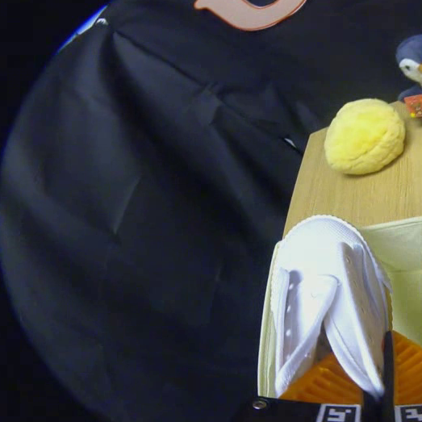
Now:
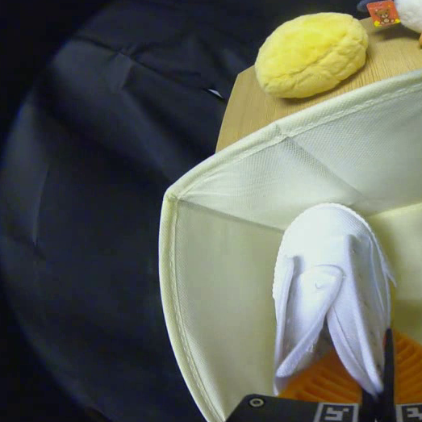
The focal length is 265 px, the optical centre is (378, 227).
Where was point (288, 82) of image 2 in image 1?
[347, 165]
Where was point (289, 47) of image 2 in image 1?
[347, 138]
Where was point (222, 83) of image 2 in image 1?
[296, 136]
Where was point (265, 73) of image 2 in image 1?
[331, 156]
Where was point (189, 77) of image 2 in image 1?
[268, 126]
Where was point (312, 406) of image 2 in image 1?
on the gripper
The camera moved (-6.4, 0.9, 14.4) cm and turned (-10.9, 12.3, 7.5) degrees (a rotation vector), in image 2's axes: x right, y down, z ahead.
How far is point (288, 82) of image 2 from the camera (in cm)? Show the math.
In image 1: (347, 165)
Lens distortion: too large to triangulate
Depth by eye ≈ 27.6 cm
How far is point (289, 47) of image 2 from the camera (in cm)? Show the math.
In image 1: (347, 138)
Lens distortion: too large to triangulate
Depth by eye ≈ 23.6 cm
